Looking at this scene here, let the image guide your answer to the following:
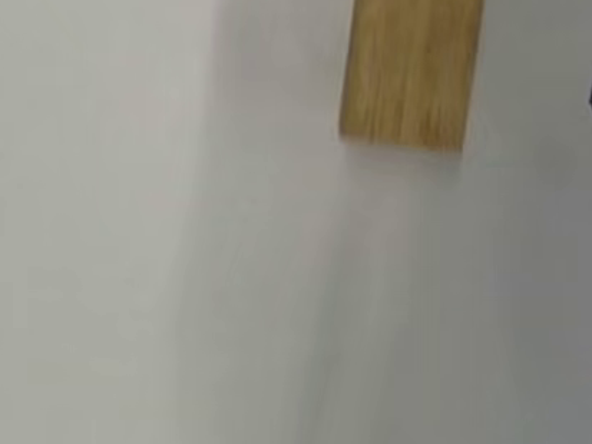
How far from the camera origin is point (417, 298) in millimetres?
260

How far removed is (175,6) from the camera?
24.3 cm

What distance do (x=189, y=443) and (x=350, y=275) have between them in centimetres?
7.0

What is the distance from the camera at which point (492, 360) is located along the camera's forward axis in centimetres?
26.3

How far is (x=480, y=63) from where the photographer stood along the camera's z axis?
0.241m

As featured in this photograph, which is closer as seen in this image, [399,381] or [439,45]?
[439,45]

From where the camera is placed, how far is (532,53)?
239mm

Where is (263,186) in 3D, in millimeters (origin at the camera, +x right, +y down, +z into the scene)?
(-10, -10, 255)

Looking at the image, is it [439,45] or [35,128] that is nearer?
[439,45]

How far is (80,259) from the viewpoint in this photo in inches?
10.43

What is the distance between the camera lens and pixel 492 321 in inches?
10.24

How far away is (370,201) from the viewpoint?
253mm

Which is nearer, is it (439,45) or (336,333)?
(439,45)

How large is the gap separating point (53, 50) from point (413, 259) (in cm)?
11.4

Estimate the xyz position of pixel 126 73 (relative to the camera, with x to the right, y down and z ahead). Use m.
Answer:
(-0.047, -0.041, 0.249)

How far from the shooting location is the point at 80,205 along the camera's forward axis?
0.260m

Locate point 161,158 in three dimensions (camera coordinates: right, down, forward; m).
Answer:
(-0.038, -0.018, 0.255)

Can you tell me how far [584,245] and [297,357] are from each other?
0.274 ft

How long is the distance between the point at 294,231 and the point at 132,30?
0.232 ft

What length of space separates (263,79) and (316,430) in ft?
0.334
